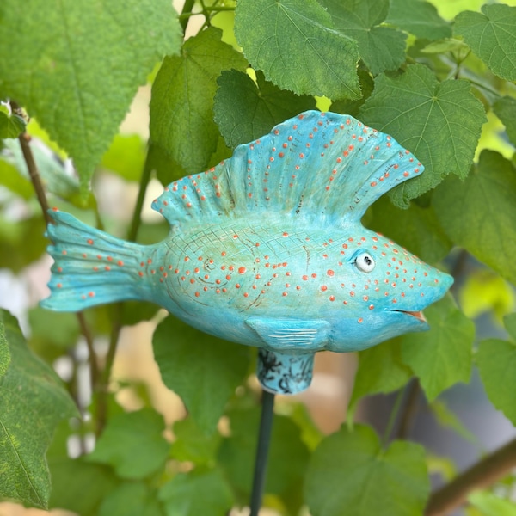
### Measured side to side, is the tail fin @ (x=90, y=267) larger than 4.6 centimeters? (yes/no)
yes

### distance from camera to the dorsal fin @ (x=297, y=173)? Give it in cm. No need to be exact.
59 centimeters

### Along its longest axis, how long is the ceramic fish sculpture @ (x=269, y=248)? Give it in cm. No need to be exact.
26 centimeters

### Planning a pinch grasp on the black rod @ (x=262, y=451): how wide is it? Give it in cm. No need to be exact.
1 centimeter

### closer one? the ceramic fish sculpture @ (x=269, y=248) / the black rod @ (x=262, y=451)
the ceramic fish sculpture

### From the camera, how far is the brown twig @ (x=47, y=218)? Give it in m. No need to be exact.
0.69 meters

